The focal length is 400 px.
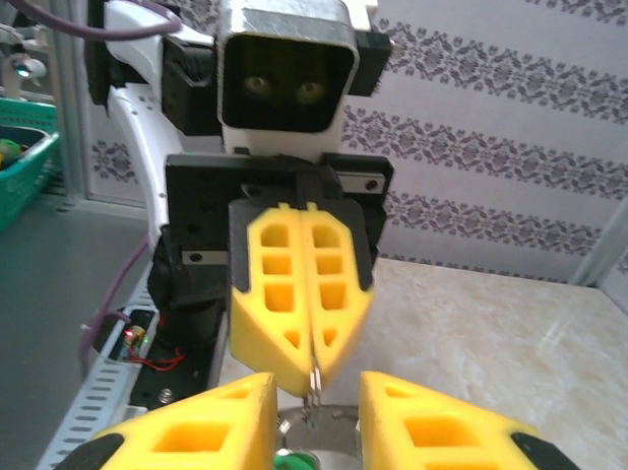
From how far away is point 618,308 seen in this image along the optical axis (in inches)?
28.95

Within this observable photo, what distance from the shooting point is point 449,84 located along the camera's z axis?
645 mm

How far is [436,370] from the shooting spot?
506mm

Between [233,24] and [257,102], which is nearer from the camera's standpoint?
[233,24]

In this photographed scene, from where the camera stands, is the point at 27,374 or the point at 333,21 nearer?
the point at 333,21

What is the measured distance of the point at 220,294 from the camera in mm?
397

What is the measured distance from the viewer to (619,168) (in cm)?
73.1

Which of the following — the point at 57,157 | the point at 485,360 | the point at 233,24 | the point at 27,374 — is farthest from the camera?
the point at 57,157

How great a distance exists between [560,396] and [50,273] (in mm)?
680

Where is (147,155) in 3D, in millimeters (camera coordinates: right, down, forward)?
(-171, -82, 413)

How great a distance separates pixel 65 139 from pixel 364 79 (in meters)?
0.652

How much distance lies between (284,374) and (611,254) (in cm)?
91.3

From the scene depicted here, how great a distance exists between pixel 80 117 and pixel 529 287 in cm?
82.8

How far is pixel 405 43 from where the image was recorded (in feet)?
2.003

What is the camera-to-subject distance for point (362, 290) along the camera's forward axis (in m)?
0.140

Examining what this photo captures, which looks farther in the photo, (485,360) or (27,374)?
(485,360)

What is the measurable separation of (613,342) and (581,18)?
0.512 meters

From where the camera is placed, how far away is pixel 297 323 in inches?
5.02

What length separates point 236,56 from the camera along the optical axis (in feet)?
0.407

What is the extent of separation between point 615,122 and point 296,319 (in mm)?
801

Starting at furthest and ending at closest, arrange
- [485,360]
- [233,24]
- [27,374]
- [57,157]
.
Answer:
1. [57,157]
2. [485,360]
3. [27,374]
4. [233,24]

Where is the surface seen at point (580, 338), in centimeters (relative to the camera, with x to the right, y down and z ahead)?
(42.7, 16.6, 62.7)

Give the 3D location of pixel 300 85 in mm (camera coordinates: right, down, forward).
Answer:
(-5, -51, 138)
